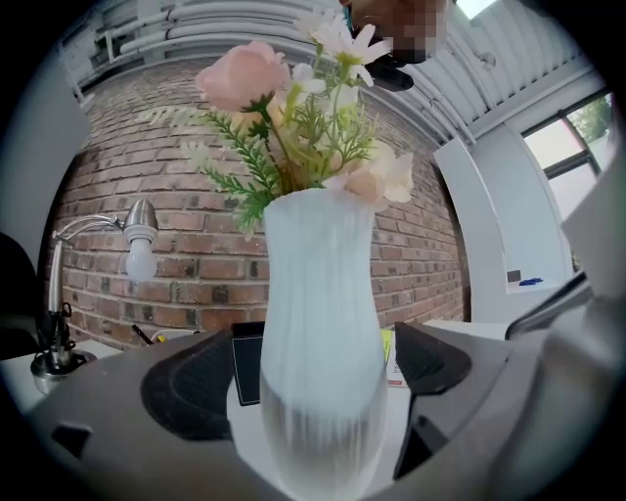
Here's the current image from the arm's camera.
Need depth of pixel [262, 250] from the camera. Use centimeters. I'd estimate 35.7 centimeters.
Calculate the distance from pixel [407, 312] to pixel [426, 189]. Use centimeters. That's roughly 78.8 centimeters.
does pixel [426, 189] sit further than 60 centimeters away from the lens yes
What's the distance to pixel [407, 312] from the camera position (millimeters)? The depth is 491 millimeters.
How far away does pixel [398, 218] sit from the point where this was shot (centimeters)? That's 57.9 centimeters.
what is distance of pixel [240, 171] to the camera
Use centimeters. It's 37.4 centimeters away.
